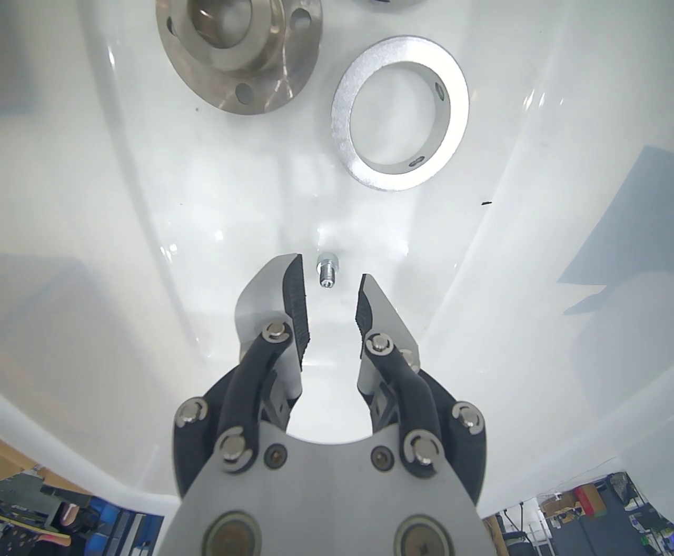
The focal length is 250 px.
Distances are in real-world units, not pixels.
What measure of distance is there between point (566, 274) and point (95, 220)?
27.9 cm

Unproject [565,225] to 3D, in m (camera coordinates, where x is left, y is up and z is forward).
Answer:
(-0.127, 0.030, 0.128)

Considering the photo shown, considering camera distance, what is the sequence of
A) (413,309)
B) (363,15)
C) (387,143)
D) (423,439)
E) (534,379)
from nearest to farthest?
(423,439), (363,15), (387,143), (413,309), (534,379)

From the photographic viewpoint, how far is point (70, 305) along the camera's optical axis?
0.140 m

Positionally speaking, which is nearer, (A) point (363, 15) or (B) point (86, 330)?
(A) point (363, 15)

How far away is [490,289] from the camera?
6.13 inches

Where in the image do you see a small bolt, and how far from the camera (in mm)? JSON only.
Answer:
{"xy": [326, 268], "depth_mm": 137}

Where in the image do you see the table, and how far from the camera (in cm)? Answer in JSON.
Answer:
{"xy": [157, 210], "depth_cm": 12.8}

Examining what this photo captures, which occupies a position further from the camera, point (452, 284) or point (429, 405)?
point (452, 284)

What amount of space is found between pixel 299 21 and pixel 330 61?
0.057ft

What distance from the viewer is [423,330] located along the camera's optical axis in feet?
0.594

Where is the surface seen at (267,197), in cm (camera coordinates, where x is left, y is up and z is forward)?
(3.0, 4.2, 12.4)

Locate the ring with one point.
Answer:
(400,113)

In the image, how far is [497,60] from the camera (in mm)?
87

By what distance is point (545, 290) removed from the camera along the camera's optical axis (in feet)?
0.517

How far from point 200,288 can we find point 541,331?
0.248 m

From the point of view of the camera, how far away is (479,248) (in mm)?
138

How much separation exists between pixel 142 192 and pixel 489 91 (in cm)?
16.3

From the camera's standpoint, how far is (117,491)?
4.71 inches

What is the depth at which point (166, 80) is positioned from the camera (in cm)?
9.4
